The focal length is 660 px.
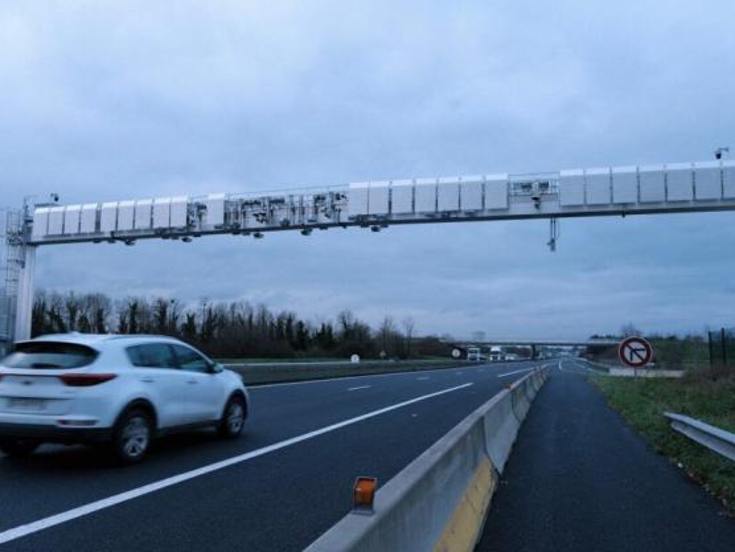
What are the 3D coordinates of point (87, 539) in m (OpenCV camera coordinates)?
(-2.38, 2.25, 5.79)

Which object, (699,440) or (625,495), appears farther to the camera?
(699,440)

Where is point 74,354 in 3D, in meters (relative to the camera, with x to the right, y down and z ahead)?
(-3.84, 1.03, 8.93)

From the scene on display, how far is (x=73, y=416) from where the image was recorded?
848 cm

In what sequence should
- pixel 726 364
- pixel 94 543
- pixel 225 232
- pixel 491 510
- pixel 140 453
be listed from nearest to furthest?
pixel 94 543, pixel 491 510, pixel 140 453, pixel 726 364, pixel 225 232

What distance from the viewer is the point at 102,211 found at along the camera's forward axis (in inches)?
1114

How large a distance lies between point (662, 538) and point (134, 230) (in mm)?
25083

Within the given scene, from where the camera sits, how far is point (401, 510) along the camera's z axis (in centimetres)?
389

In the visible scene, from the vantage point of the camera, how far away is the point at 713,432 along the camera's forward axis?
836 cm

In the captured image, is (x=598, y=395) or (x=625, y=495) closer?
(x=625, y=495)

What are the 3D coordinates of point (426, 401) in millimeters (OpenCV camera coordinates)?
(1809, 3849, 20282)

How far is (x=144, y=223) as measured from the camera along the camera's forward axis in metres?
27.2

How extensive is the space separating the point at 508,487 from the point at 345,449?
3274 millimetres

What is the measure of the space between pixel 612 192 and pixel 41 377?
18.6m

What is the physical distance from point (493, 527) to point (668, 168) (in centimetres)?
1866

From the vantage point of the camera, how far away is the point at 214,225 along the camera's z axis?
26.2m

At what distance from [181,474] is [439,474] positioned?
15.1 ft

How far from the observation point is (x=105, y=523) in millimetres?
6263

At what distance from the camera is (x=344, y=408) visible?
17.5 metres

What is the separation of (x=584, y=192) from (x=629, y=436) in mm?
11011

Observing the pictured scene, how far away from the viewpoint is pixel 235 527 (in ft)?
20.3

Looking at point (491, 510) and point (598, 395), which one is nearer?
point (491, 510)

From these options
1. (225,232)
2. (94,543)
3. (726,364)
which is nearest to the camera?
(94,543)
